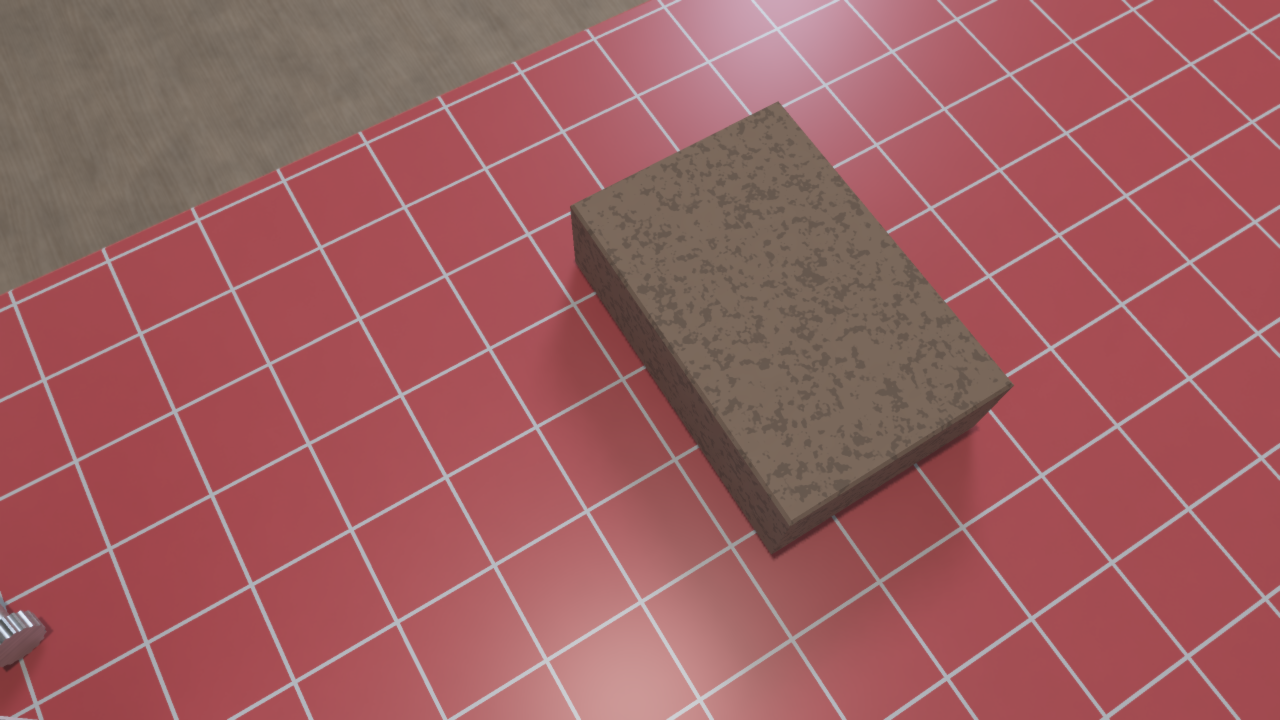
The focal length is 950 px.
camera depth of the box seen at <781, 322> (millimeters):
216
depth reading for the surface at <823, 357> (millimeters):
213
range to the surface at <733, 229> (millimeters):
226
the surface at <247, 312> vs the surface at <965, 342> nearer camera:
surface at <965, 342>
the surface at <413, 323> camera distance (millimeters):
246
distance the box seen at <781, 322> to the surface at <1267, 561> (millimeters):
130
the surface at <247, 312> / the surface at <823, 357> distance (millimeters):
148
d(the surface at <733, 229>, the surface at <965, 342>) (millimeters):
59
